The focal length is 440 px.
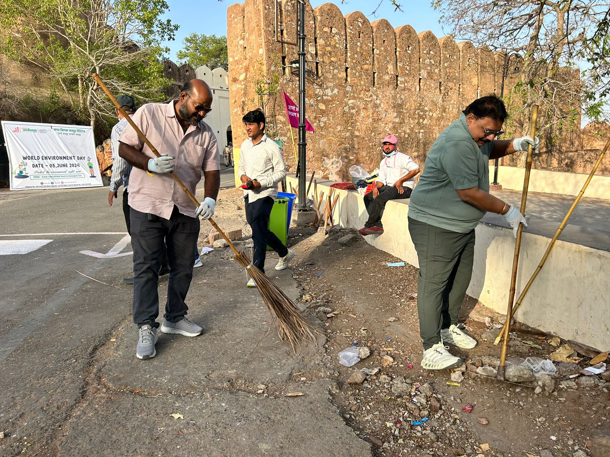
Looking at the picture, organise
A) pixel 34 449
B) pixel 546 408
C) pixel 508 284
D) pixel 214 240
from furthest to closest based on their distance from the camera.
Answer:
pixel 214 240 > pixel 508 284 > pixel 546 408 > pixel 34 449

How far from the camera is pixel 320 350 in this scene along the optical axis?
3164mm

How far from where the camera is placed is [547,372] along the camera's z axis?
9.21 feet

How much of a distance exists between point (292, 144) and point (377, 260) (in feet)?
25.8

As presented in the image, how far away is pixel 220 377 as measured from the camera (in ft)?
9.12

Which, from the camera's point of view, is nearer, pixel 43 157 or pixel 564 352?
pixel 564 352

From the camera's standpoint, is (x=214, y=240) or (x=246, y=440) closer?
(x=246, y=440)

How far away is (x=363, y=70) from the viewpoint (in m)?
14.1

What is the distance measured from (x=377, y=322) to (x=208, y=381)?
155cm

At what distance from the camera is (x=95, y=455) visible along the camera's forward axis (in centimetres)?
208

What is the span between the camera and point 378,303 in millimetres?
4129

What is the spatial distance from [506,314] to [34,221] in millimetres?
8272

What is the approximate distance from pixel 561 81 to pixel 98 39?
1676 cm

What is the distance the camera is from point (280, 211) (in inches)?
224

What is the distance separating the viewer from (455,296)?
3217mm

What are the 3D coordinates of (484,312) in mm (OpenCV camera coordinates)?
(1532, 715, 3795)

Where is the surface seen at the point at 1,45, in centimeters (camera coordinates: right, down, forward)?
(-1254, -759, 1836)

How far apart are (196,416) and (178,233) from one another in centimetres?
129

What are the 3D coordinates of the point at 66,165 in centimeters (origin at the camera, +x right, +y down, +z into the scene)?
(-782, -207, 1459)

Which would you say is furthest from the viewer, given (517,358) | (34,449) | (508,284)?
(508,284)

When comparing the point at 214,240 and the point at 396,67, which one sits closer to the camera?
the point at 214,240

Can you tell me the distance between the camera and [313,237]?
691cm

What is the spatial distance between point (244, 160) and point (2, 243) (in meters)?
4.15
